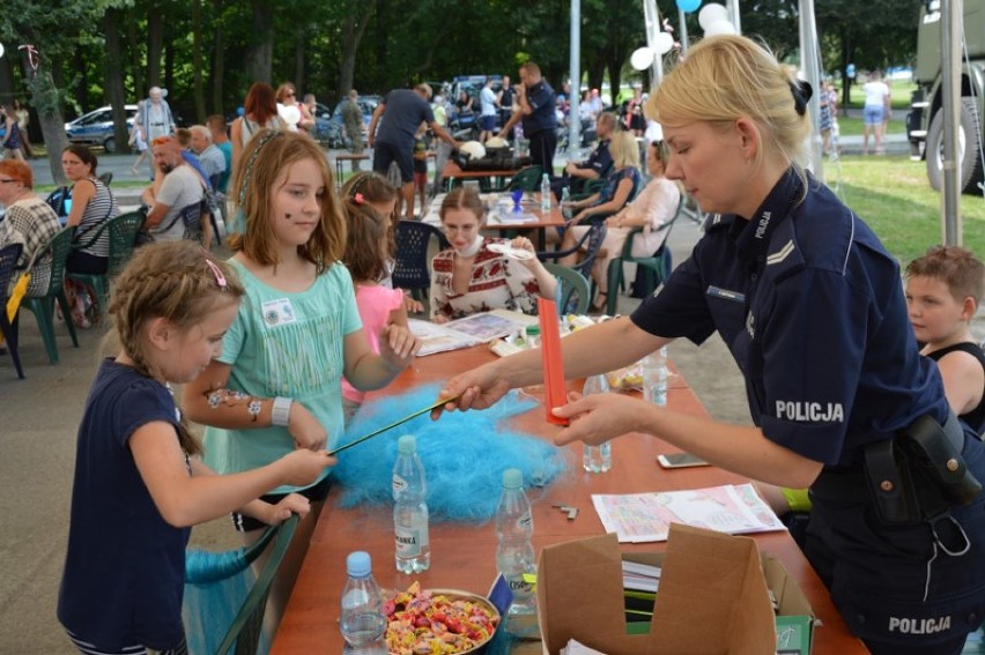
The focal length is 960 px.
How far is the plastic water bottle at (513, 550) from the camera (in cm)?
207.0
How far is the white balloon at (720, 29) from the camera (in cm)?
847.7
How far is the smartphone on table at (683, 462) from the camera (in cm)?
262.3
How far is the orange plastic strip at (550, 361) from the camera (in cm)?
178.0
